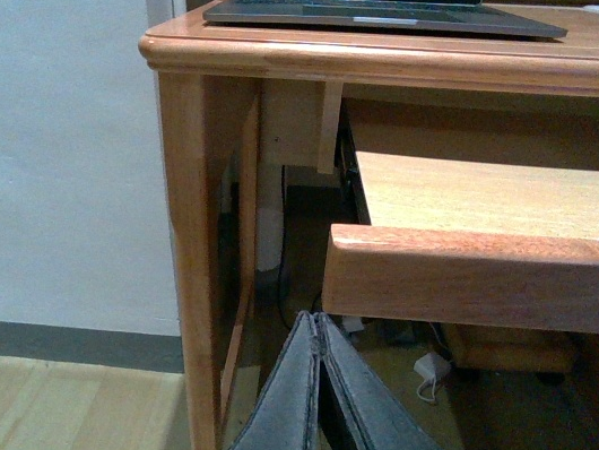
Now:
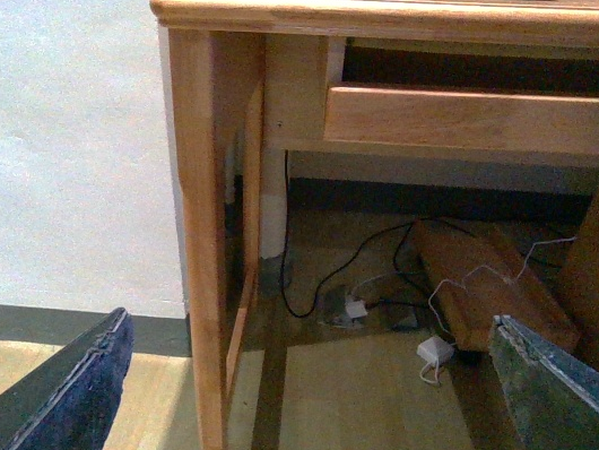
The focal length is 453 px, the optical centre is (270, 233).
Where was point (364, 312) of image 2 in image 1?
[361, 326]
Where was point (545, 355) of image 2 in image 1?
on the gripper
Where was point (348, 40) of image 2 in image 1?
[346, 83]
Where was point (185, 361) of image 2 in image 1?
[180, 377]
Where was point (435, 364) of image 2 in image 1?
[432, 381]
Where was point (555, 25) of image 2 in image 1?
[561, 75]
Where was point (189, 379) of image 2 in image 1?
[183, 397]
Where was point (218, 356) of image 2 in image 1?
[212, 388]
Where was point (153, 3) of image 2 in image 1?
[141, 47]
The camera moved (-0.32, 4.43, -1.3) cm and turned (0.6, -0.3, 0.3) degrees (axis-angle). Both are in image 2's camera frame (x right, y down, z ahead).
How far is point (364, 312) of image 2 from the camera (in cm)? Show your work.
In image 1: (361, 326)
Lens distortion: small
Without the rotation = (361, 326) rotated by (-0.6, 0.3, -0.3) degrees = (364, 331)
Disparity in y = 331 - 312 = 19 px
Pixels from centre = 331 - 233 = 98 px
Depth = (focal length · move down - pixels from centre · move ahead) / disparity = (453 · 4.43 - 98 · (-1.3)) / 19 = (2006.79 - (-127.4)) / 19 = 2134.19 / 19 = 112.3 cm
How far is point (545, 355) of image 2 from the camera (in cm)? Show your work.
In image 1: it moves with the camera, so can't triangulate
Estimated depth ≈ 8.4 cm
